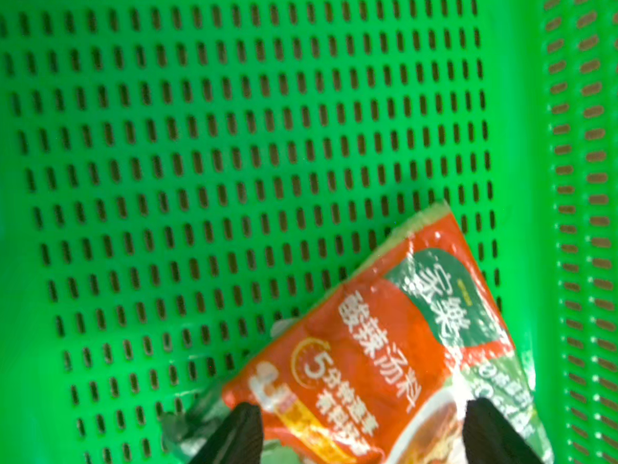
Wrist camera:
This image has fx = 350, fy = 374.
I'm checking: the spot at (494, 208) further than 0.093m from the camera? Answer in JSON.
Answer: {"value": true}
Depth to the spot at (308, 253), please. In m, please. Answer in JSON.
Answer: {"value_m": 0.146}
Could you check which is nearer to the camera, the spot at (555, 117) or the spot at (102, 258)? Answer in JSON.
Answer: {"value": "spot at (555, 117)"}
Say the depth of the spot at (209, 252). In m, please. Answer in JSON.
Answer: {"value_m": 0.144}
Give me the depth of the spot at (409, 298). In m, please. Answer in JSON.
Answer: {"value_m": 0.123}
